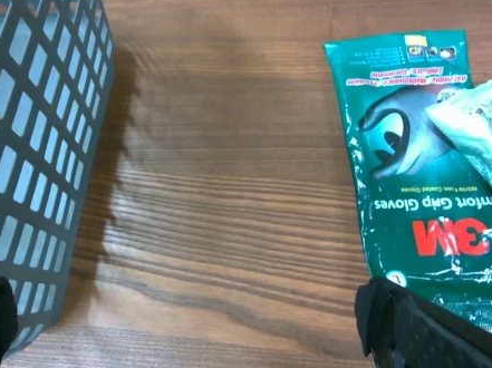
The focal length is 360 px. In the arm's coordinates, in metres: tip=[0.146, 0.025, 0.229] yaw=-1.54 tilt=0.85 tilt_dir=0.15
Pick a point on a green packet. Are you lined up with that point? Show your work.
Green packet: pixel (450, 245)
Where the gripper would land if lowered straight down: (227, 309)
Offset right in the image ≈ 0.189 m
Offset up in the image ≈ 0.049 m
Image right, in the arm's axes = (cos(yaw), sin(yaw)) = (cos(-1.54), sin(-1.54)) = (0.031, -1.000)
Image up, in the arm's axes = (-sin(yaw), cos(yaw)) = (1.000, 0.031)
Move = offset right · image right + offset up · image up = 0.189 · (0.031, -1.000) + 0.049 · (1.000, 0.031) = (0.055, -0.187) m
Target = tip + move = (0.146, 0.025) + (0.055, -0.187) = (0.201, -0.162) m
Distance to move = √(0.055² + (-0.187)²) = 0.195 m
Lined up (within 0.02 m)? 0.195 ≥ 0.02, so no
